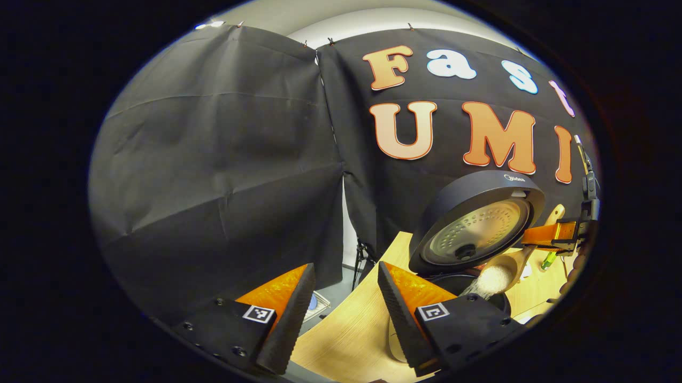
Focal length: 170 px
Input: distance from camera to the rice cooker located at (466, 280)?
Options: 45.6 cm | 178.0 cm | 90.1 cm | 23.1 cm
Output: 23.1 cm
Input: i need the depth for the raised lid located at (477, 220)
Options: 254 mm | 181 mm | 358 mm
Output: 181 mm
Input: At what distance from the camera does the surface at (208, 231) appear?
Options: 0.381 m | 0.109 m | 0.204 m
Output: 0.381 m
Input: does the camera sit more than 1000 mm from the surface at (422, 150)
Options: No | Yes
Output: No
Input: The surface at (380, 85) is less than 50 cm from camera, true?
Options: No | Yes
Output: No
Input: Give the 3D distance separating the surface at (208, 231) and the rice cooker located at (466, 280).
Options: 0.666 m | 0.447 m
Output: 0.666 m
